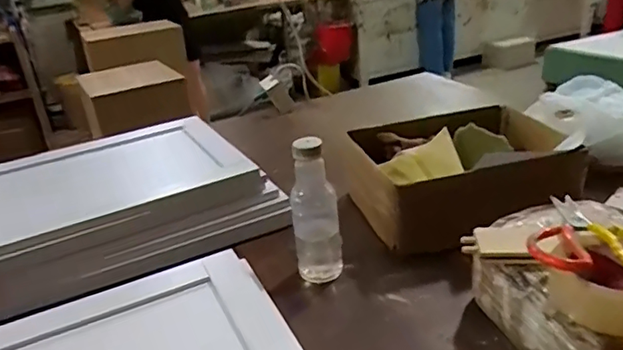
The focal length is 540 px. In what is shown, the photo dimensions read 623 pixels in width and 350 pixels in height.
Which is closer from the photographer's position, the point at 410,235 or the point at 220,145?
the point at 410,235

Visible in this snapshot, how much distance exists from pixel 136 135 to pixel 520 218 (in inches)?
28.55

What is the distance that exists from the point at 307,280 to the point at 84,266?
31.9 cm

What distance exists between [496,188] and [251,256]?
14.99 inches

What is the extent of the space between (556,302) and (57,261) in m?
0.638

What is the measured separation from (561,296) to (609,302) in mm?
40

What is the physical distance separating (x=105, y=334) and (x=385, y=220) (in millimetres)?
396

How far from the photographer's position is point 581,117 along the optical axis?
88.3 cm

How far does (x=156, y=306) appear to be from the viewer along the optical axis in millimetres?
627

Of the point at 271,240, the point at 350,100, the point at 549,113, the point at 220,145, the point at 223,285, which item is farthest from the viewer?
the point at 350,100

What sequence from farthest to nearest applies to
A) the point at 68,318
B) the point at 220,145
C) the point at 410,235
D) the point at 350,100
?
the point at 350,100
the point at 220,145
the point at 410,235
the point at 68,318

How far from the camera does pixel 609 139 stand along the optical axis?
86.7 cm

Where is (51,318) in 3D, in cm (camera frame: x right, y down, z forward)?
(-30.1, 16.6, 62.3)

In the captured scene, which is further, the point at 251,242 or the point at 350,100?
the point at 350,100

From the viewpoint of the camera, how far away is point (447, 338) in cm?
62.6

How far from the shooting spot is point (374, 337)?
2.030ft

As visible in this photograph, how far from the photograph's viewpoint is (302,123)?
4.647ft

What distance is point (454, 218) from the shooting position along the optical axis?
0.775 m

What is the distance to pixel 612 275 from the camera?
538 mm

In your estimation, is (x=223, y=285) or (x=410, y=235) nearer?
(x=223, y=285)

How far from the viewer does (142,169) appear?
107.4 cm

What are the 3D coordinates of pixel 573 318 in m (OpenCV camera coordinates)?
(0.245, 0.134, 0.502)

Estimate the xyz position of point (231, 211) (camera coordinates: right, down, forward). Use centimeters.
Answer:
(-12.7, 5.8, 85.2)
